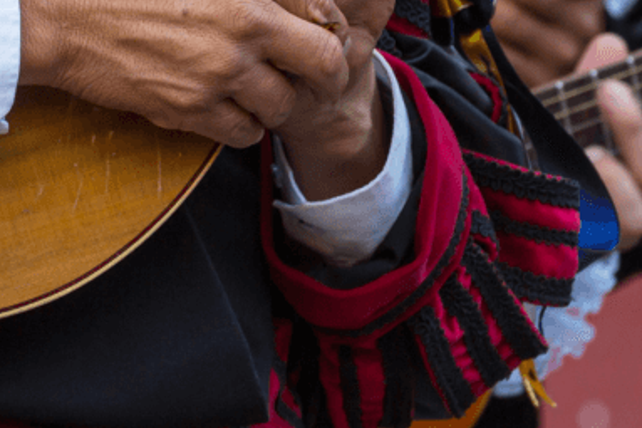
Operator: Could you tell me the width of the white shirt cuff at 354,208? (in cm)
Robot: 7 cm.
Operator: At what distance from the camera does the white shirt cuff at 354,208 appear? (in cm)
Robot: 85 cm.
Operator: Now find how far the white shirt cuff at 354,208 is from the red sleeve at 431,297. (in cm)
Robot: 6 cm.
